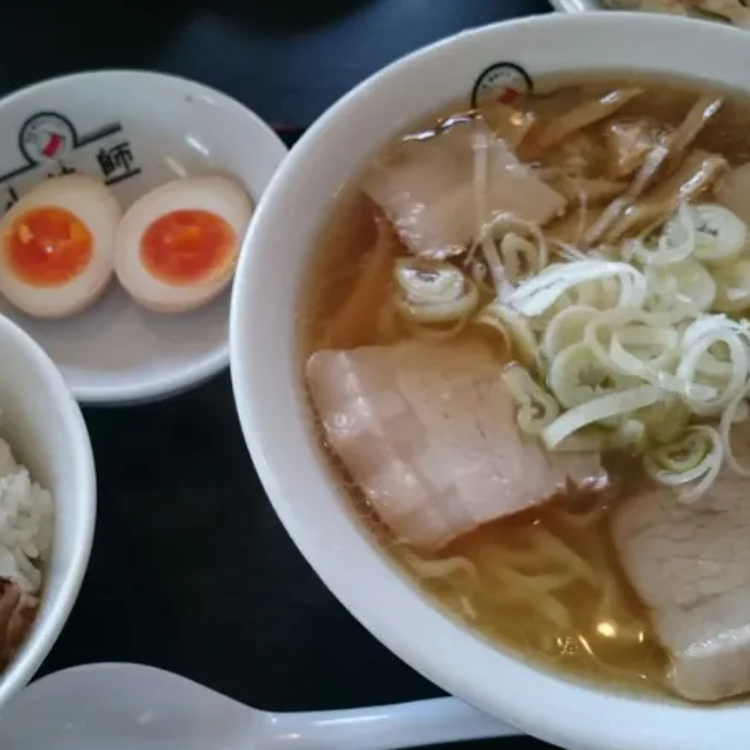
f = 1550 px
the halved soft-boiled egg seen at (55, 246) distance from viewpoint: 53.5 cm.
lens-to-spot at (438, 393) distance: 43.0 cm.
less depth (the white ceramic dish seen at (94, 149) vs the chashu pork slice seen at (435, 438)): The chashu pork slice.
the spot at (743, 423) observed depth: 42.7 cm.
